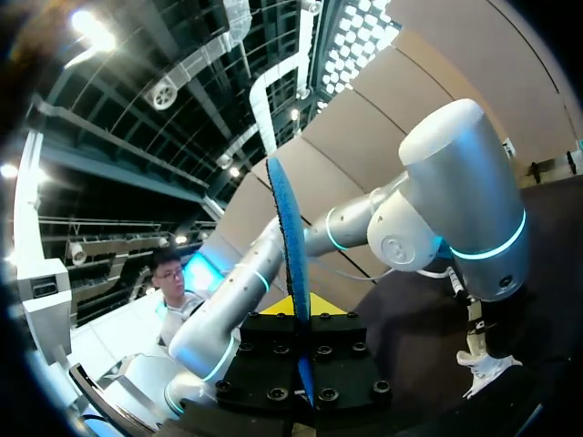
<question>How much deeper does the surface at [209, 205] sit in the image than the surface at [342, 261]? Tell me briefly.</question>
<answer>Estimated 595 cm.</answer>
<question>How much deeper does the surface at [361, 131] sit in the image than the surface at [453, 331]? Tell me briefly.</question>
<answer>Estimated 143 cm.</answer>
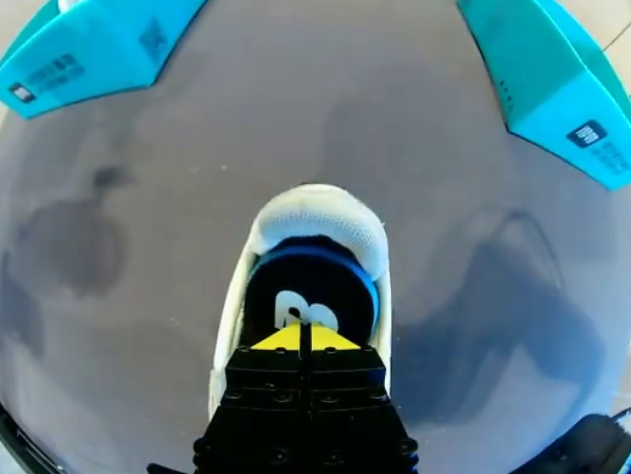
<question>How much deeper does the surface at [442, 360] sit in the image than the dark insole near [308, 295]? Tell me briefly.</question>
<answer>Estimated 9 cm.</answer>
